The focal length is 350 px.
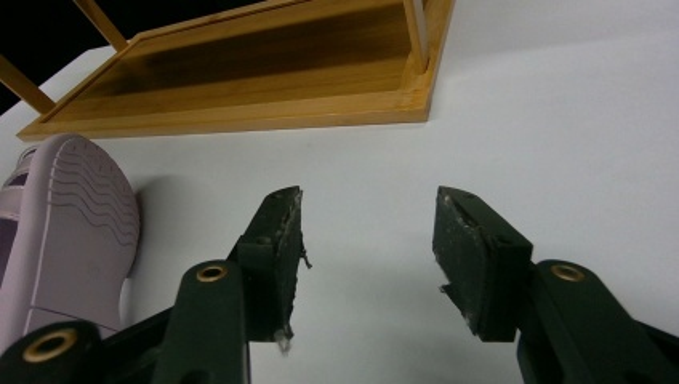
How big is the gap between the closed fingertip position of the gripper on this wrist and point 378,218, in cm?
5.7

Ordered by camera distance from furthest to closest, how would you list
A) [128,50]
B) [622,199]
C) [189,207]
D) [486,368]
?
[128,50] > [189,207] > [622,199] > [486,368]

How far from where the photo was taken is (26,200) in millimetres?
151

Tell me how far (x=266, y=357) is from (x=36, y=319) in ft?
0.28

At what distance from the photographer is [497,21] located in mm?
243

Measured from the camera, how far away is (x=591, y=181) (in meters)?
0.14

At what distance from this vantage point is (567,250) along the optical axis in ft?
0.42

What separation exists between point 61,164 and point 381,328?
17.2 centimetres

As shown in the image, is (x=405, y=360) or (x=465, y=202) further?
(x=405, y=360)

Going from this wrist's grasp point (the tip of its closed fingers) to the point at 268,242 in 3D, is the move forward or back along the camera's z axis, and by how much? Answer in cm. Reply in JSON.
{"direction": "back", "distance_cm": 4.0}

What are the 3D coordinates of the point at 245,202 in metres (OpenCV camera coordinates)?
(-0.055, 0.006, 0.206)

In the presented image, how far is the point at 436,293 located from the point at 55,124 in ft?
1.45

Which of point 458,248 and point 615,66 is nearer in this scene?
point 458,248

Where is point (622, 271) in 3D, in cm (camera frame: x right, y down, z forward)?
(9.8, 2.8, 12.0)

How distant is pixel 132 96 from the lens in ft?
1.20

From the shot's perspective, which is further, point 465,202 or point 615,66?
point 615,66

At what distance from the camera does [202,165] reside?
0.25 meters

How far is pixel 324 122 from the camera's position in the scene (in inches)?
8.86

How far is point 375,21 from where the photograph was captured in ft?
0.97

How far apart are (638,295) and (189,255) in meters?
0.20

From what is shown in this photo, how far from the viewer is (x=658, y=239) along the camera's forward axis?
12.2cm

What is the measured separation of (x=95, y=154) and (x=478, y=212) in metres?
0.22

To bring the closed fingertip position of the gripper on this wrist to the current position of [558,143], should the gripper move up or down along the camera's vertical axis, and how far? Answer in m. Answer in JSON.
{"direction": "up", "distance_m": 0.029}

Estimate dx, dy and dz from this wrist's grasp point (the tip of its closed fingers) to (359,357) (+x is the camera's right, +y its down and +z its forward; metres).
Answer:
(-0.001, 0.056, 0.017)

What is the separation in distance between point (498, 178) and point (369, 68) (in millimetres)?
132

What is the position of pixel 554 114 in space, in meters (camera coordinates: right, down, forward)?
(0.108, -0.039, 0.173)

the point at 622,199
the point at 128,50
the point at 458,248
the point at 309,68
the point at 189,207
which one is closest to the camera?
the point at 458,248
